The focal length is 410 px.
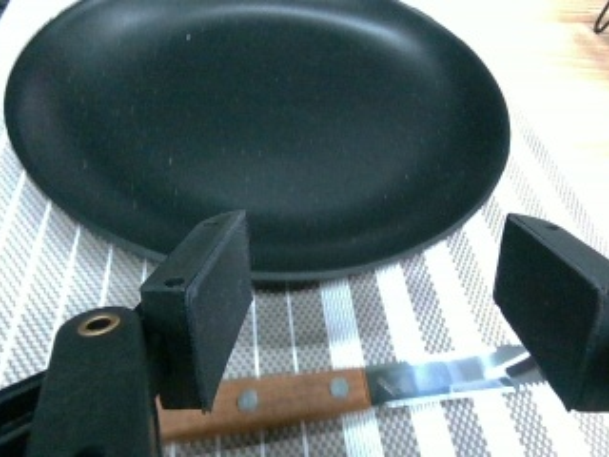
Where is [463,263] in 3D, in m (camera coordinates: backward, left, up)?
(-0.167, -0.066, -0.015)

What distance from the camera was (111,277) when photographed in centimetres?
15.4

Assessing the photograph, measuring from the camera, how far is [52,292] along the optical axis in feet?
0.491

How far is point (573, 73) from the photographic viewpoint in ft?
0.862

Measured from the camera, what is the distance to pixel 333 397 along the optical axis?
0.404 feet

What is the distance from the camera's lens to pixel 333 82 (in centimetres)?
22.3

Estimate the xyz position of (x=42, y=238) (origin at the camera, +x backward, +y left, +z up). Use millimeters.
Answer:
(-162, 98, -4)

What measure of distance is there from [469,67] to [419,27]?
0.044 m

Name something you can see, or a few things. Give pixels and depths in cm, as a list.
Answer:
- black plate (257, 122): 20.2 cm
- striped placemat (48, 277): 15.3 cm
- wood-handled knife (333, 393): 12.4 cm

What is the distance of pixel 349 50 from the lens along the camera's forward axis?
23.8 centimetres

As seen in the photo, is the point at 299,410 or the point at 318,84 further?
the point at 318,84

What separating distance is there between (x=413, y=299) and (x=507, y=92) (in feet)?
0.533

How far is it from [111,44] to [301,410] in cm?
19.7

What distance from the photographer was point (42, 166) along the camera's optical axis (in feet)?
0.503

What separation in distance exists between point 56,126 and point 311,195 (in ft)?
0.349

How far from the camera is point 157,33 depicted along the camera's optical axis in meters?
0.227

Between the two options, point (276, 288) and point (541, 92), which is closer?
point (276, 288)

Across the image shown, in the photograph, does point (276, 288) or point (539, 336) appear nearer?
point (539, 336)
